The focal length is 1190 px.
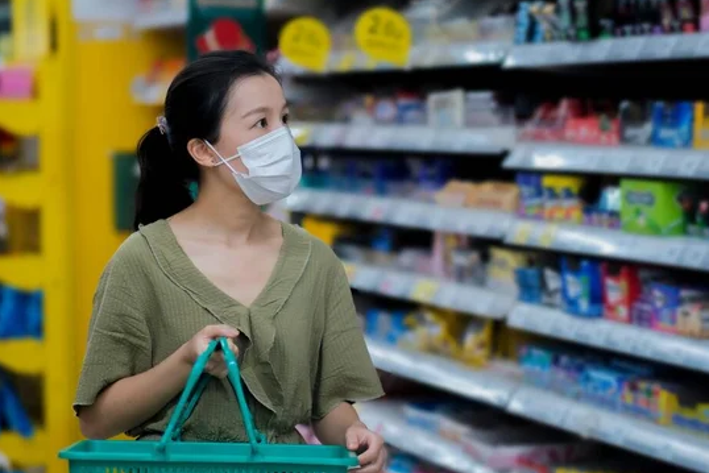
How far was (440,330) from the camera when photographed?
4.11 meters

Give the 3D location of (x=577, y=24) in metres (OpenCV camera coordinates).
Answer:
(0.61, -0.58, 3.26)

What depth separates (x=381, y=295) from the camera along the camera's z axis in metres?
4.77

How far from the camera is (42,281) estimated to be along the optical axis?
502 cm

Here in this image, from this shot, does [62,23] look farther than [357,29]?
Yes

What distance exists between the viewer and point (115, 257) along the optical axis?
1850mm

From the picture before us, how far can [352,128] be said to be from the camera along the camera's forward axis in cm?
432

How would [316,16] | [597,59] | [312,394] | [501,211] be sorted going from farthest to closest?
[316,16], [501,211], [597,59], [312,394]

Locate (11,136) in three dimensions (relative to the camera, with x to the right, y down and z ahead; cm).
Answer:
(-158, -46, 547)

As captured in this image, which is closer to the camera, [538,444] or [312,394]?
[312,394]

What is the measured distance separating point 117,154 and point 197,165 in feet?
11.0

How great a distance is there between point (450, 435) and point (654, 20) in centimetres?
158

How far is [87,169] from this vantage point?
524 centimetres

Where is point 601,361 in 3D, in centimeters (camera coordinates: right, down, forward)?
(72, 37, 349)

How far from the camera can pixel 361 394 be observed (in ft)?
6.44

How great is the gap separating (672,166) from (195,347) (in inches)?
65.4

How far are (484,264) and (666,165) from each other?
3.62ft

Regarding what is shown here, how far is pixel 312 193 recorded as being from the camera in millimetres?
4636

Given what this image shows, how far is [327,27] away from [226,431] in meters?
3.19

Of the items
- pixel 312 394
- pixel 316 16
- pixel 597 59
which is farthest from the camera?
pixel 316 16

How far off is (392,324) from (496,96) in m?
1.01

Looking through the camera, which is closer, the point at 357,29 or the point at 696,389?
the point at 696,389

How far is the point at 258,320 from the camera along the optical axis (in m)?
1.82
